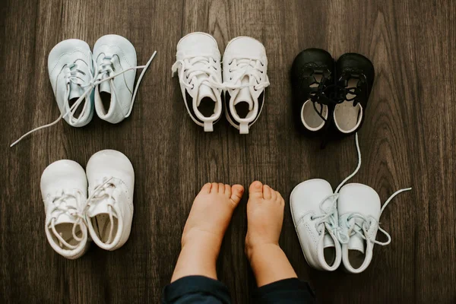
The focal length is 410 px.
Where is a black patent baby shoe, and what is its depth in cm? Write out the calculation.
Position in the image: (312, 90)
Opposite edges: (311, 134), (314, 49)
Span in pixels = sqrt((314 - 311)^2 + (134 - 49)^2) = 85 px
True span: about 11.5 cm
Distance from the camera = focal length * true span / span in pixels = 410 * 11.5 / 85 = 55.5 cm
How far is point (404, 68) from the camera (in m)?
0.58
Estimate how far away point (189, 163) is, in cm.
56.1
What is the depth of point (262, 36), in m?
0.58
